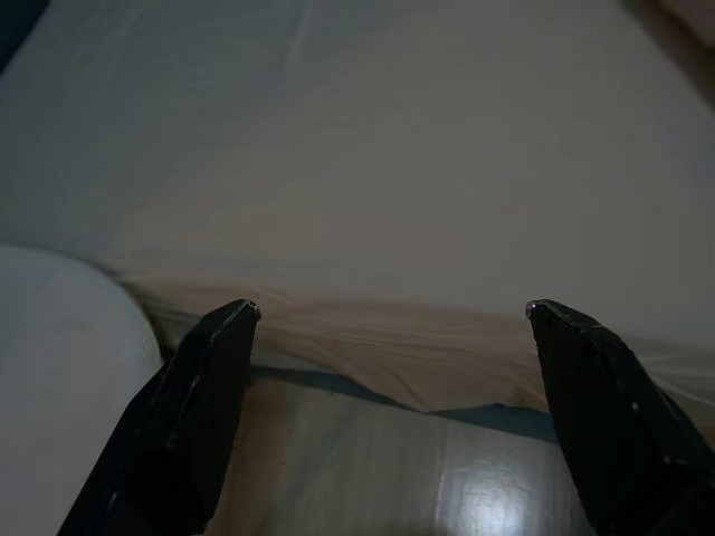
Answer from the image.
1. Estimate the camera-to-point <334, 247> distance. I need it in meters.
approximately 0.385 meters
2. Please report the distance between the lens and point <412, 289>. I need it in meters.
approximately 0.359 meters
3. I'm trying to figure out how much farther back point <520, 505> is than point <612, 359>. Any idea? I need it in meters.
approximately 0.591 meters
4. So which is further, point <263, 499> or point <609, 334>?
point <263, 499>
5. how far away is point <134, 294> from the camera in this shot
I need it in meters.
approximately 0.412 meters
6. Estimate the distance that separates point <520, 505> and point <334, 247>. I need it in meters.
approximately 0.532 meters
